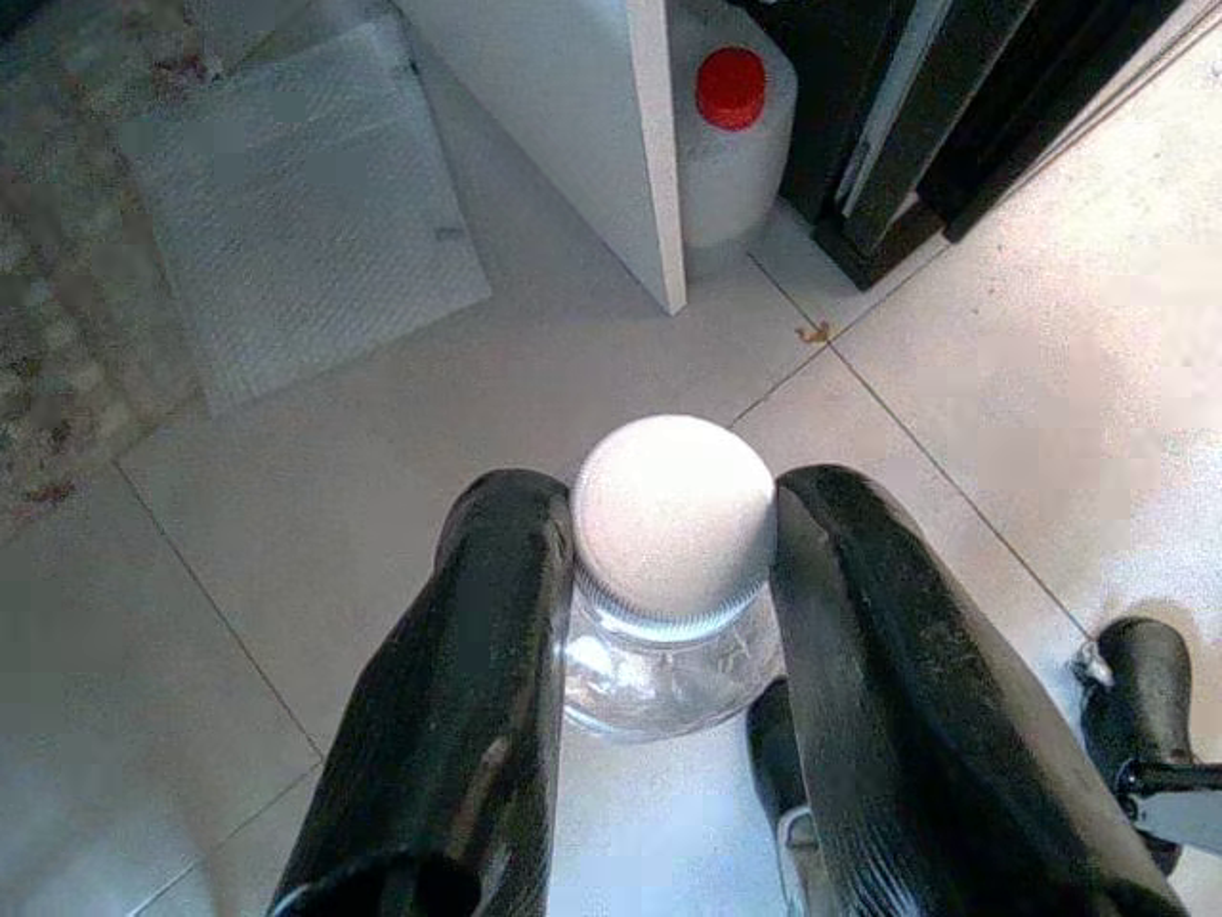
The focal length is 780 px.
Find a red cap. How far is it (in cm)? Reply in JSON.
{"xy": [732, 81], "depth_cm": 45.2}
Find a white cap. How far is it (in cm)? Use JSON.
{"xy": [673, 495], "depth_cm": 9.6}
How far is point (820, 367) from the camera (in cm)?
67.6
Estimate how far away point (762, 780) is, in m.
0.612
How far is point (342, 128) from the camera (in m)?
0.738
